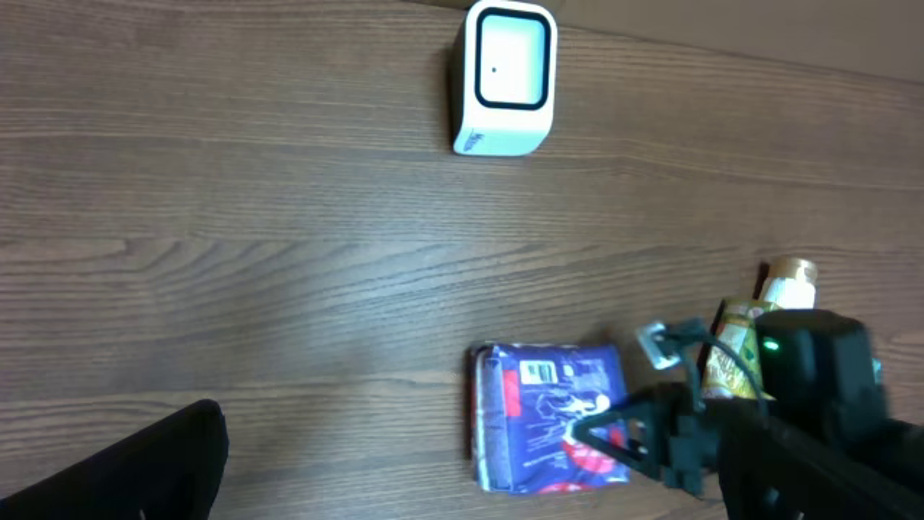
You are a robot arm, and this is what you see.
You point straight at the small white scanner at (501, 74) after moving 3 centimetres to the right and 4 centimetres up.
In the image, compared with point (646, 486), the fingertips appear higher.
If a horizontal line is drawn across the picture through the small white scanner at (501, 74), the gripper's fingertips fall below it.
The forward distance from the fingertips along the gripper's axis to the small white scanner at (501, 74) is 38 centimetres.
